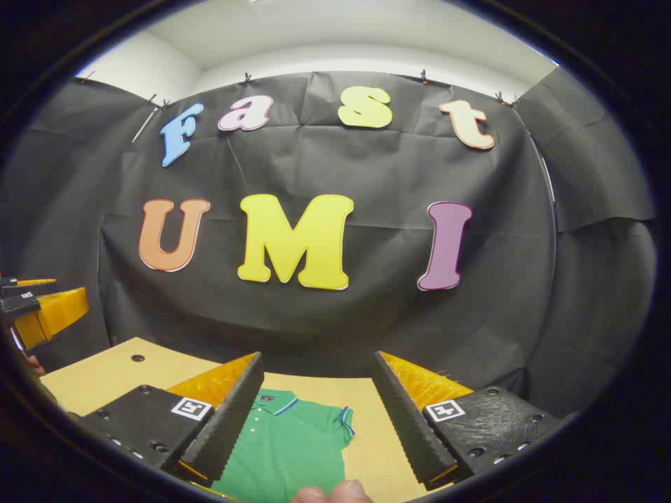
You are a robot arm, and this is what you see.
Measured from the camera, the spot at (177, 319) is 65.1 centimeters away.
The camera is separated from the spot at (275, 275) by 66.6 centimeters.
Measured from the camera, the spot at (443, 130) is 64.6 centimeters away.
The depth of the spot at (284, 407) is 43.3 centimeters.
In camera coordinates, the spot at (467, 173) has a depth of 63.0 centimeters.
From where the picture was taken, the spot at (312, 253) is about 65.7 centimeters away.
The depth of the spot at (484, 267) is 61.5 centimeters.
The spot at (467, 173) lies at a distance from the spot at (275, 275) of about 74.5 centimeters.
